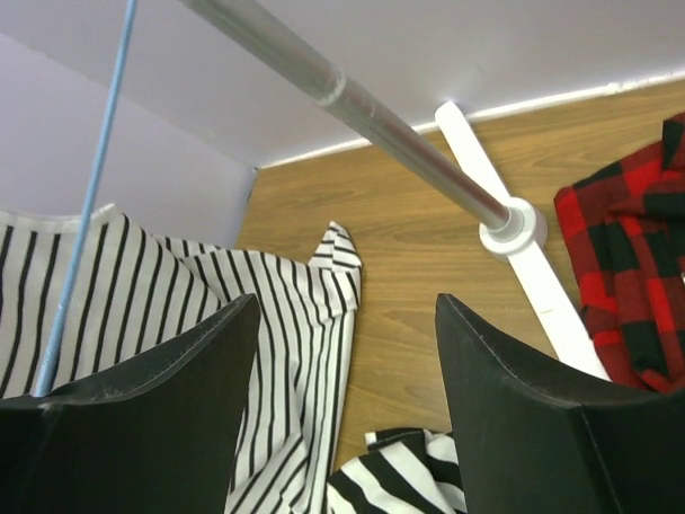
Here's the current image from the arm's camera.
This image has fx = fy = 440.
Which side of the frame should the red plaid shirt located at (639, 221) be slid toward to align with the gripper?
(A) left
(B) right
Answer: (A) left
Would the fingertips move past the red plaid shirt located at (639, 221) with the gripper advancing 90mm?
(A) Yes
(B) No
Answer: (B) No
